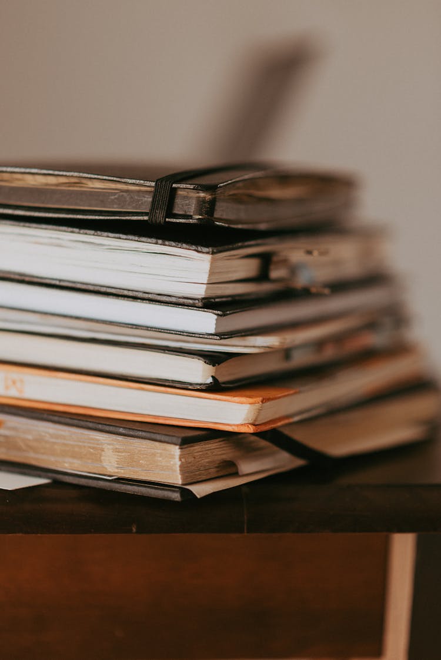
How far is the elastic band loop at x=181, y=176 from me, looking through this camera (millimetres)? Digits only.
494

